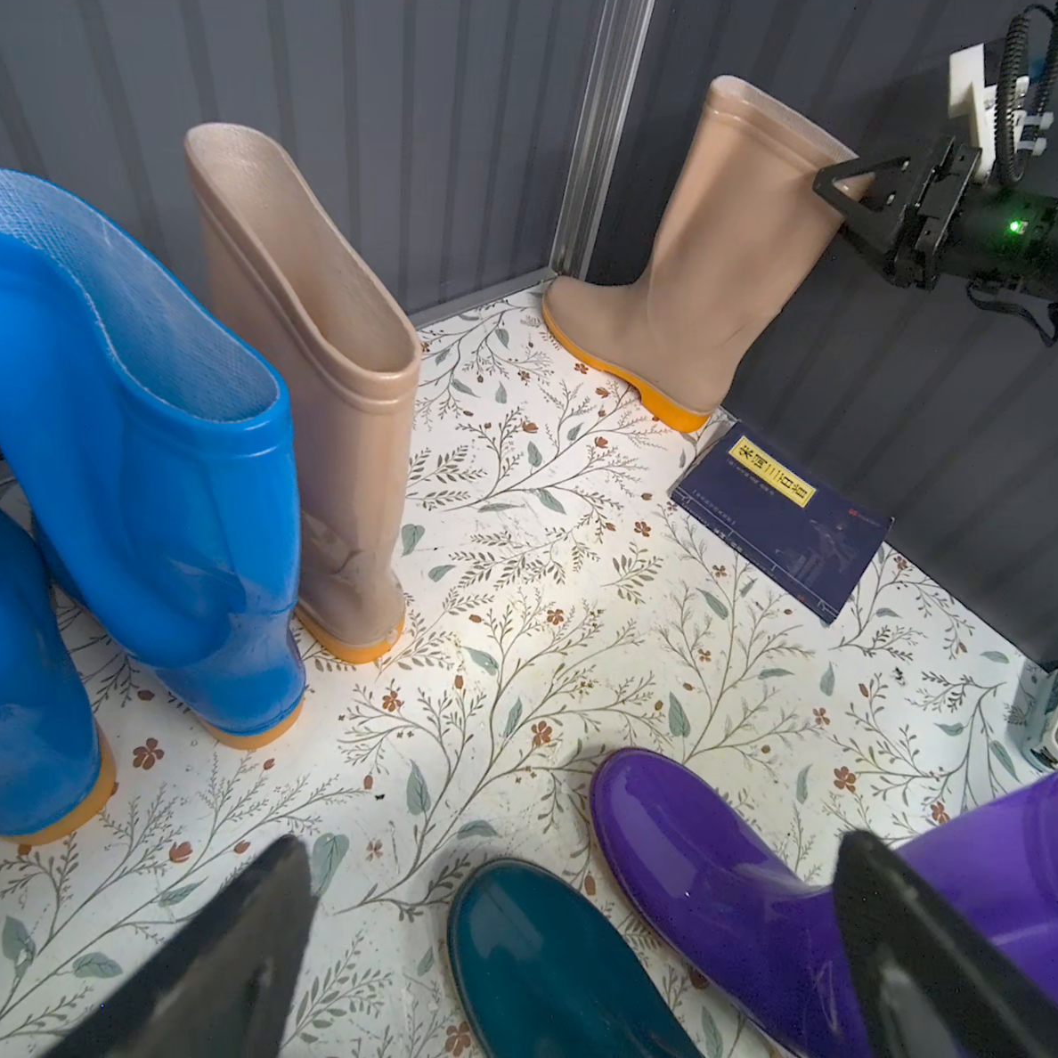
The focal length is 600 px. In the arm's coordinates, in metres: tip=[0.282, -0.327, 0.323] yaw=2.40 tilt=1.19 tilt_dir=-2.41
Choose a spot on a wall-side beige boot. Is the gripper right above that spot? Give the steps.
Wall-side beige boot: at (298, 295)
Spot straight below the gripper: (440, 1011)
Gap right in the image ≈ -0.096 m
Gap up in the image ≈ 0.188 m
Image right, in the arm's axes = (cos(yaw), sin(yaw)) = (cos(2.40), sin(2.40)) = (-0.737, 0.675)
Image up, in the arm's axes = (-sin(yaw), cos(yaw)) = (-0.675, -0.737)
Move = gap right · image right + gap up · image up = -0.096 · (-0.737, 0.675) + 0.188 · (-0.675, -0.737) = (-0.056, -0.203) m
Target = tip + move = (0.282, -0.327) + (-0.056, -0.203) = (0.226, -0.530) m
Length of the move = √((-0.056)² + (-0.203)²) = 0.211 m
Lined up (within 0.02 m)? 0.211 ≥ 0.02, so no
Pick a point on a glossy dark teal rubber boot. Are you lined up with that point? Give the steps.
Glossy dark teal rubber boot: at (554, 985)
Spot straight below the gripper: (440, 1011)
Gap right in the image ≈ 0.051 m
Gap up in the image ≈ 0.006 m
Image right, in the arm's axes = (cos(yaw), sin(yaw)) = (cos(2.40), sin(2.40)) = (-0.737, 0.675)
Image up, in the arm's axes = (-sin(yaw), cos(yaw)) = (-0.675, -0.737)
Move = gap right · image right + gap up · image up = 0.051 · (-0.737, 0.675) + 0.006 · (-0.675, -0.737) = (-0.042, 0.030) m
Target = tip + move = (0.282, -0.327) + (-0.042, 0.030) = (0.240, -0.297) m
Length of the move = √((-0.042)² + 0.030²) = 0.052 m
Lined up (within 0.02 m)? 0.052 ≥ 0.02, so no
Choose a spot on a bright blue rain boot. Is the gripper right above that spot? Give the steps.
Bright blue rain boot: at (133, 406)
Spot straight below the gripper: (440, 1011)
Gap right in the image ≈ -0.125 m
Gap up in the image ≈ 0.119 m
Image right, in the arm's axes = (cos(yaw), sin(yaw)) = (cos(2.40), sin(2.40)) = (-0.737, 0.675)
Image up, in the arm's axes = (-sin(yaw), cos(yaw)) = (-0.675, -0.737)
Move = gap right · image right + gap up · image up = -0.125 · (-0.737, 0.675) + 0.119 · (-0.675, -0.737) = (0.012, -0.172) m
Target = tip + move = (0.282, -0.327) + (0.012, -0.172) = (0.294, -0.499) m
Length of the move = √(0.012² + (-0.172)²) = 0.172 m
Lined up (within 0.02 m)? 0.172 ≥ 0.02, so no
